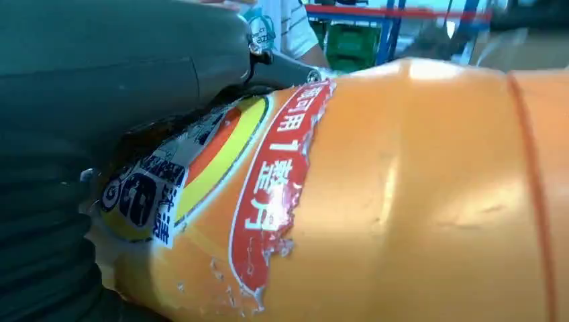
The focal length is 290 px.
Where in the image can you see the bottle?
(416,202)

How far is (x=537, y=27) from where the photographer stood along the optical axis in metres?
0.518

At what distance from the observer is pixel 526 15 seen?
0.513 meters

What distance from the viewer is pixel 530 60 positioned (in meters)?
0.510
